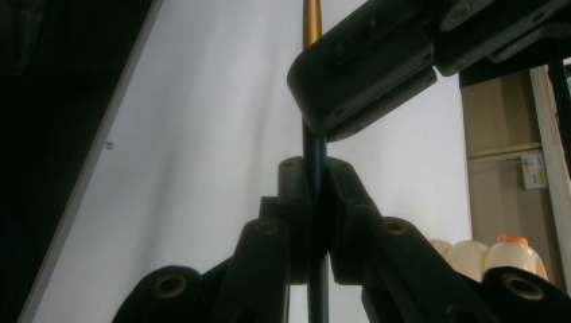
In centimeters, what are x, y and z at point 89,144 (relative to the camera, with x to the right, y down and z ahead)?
(-7.8, -0.7, 11.5)

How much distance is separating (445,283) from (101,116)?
0.13 metres

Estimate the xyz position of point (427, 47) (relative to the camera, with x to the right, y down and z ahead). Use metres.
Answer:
(0.035, -0.028, 0.072)

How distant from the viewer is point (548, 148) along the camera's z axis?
1.30 m

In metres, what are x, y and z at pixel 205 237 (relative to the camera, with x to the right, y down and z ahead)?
(-0.039, 0.037, 0.144)

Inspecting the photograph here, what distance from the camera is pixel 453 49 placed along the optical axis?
0.09 metres

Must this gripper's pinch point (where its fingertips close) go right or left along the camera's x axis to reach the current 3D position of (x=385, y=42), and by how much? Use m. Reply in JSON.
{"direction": "right", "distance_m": 0.017}

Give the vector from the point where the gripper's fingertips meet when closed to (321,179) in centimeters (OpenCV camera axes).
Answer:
(0.2, -0.1, -2.0)

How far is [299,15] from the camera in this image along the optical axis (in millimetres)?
222

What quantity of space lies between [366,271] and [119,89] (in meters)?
0.12

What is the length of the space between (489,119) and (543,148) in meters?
0.29

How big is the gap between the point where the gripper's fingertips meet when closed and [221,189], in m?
0.06

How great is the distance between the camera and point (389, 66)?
2.93 inches

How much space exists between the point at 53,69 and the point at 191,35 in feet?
0.22

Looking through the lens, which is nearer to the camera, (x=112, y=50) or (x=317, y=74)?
(x=317, y=74)

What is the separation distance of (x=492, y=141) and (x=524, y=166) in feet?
0.64

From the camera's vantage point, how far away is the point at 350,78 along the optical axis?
0.08 metres

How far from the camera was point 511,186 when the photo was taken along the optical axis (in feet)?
4.34

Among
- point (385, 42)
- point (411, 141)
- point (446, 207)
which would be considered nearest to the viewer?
point (385, 42)

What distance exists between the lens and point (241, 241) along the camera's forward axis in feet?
0.21

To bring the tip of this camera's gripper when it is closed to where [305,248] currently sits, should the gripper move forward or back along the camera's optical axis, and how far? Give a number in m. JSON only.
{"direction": "back", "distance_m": 0.036}

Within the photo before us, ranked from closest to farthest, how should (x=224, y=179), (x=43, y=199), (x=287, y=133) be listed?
(x=43, y=199), (x=224, y=179), (x=287, y=133)

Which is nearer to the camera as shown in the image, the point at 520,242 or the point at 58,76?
the point at 58,76

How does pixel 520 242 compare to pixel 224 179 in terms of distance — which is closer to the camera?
pixel 224 179

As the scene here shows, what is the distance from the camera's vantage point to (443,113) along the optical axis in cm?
44.1

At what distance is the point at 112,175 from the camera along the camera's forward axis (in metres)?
0.12

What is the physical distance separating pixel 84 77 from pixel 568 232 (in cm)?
154.9
